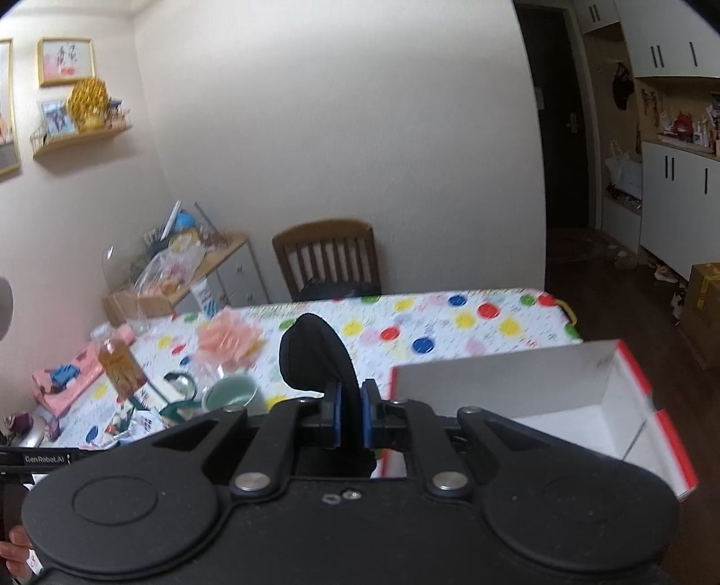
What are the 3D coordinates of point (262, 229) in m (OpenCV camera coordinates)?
(-0.395, -0.336, 1.396)

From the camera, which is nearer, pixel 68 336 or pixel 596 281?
pixel 68 336

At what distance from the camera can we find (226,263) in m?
1.239

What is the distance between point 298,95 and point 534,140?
3.033 ft

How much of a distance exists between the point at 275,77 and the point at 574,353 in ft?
4.348

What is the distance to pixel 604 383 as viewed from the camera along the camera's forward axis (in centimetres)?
32.4

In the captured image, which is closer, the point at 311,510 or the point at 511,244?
the point at 311,510

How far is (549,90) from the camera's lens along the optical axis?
6.594ft

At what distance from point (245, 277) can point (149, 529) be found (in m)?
1.417

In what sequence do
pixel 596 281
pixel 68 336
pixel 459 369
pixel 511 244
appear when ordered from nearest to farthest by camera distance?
1. pixel 459 369
2. pixel 68 336
3. pixel 511 244
4. pixel 596 281

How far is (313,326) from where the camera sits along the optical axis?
14.4 cm

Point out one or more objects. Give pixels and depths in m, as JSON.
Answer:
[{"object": "cluttered side shelf", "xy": [180, 270], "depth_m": 1.032}, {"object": "wooden chair", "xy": [326, 257], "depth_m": 1.410}]

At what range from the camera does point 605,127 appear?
1915 millimetres

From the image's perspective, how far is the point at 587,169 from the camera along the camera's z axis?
2.270 m

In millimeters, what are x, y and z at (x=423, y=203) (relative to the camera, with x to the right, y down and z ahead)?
(275, -401, 1249)

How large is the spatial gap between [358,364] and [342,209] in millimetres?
901

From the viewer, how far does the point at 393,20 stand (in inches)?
35.18

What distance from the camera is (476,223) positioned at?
125.1 centimetres
